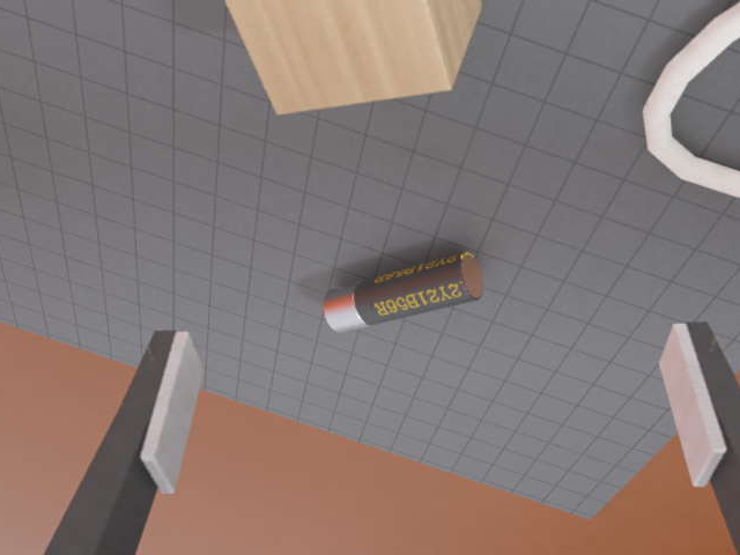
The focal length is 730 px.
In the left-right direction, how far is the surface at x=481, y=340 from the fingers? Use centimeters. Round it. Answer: 2 cm right.
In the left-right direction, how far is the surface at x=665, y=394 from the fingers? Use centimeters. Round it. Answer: 8 cm right.
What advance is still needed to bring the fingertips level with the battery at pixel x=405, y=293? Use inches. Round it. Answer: Around 2 in.
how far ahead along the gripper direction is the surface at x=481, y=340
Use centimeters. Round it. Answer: Around 6 cm.
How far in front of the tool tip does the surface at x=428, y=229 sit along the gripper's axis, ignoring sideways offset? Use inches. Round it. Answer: Around 3 in.
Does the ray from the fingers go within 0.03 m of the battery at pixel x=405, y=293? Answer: No.
